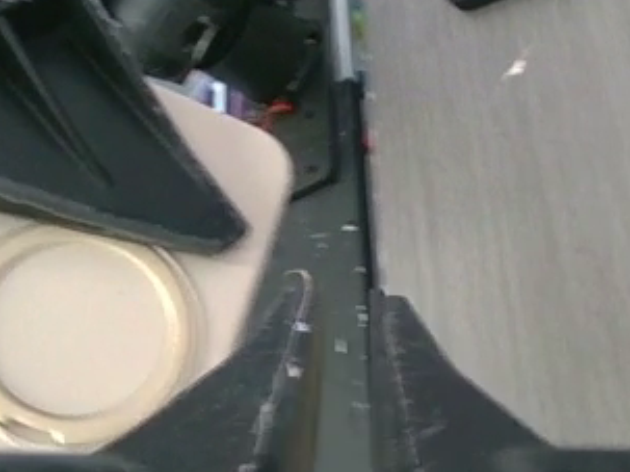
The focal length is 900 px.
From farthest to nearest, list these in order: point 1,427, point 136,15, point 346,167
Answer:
1. point 346,167
2. point 136,15
3. point 1,427

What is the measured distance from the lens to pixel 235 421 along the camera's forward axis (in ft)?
0.29

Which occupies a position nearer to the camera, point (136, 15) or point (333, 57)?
point (136, 15)

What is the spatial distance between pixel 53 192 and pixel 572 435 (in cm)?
25.2

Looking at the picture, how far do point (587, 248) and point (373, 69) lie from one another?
20.4cm

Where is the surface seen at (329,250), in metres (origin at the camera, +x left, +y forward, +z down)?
(-0.009, 0.519, 0.008)

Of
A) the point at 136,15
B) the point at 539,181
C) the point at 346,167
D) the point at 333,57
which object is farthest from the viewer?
the point at 333,57

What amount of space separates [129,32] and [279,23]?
96 mm

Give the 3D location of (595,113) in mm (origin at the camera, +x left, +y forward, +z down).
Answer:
(-134, 420, -59)

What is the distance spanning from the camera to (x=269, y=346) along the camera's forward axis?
0.370 ft

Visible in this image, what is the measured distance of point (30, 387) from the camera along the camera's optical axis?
20.9cm

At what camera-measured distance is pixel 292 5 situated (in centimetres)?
60.5

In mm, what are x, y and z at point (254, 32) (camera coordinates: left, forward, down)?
(35, 536, -122)

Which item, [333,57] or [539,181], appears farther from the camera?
[333,57]

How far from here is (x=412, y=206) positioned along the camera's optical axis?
0.49m

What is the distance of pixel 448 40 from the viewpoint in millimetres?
508

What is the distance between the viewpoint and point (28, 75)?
8.70 inches

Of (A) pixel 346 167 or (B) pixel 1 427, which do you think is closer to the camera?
(B) pixel 1 427

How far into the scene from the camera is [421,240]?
18.69 inches

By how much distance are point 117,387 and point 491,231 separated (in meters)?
0.27

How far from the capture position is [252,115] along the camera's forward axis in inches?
23.54

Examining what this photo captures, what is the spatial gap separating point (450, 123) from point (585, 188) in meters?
0.10

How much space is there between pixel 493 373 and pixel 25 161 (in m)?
0.26
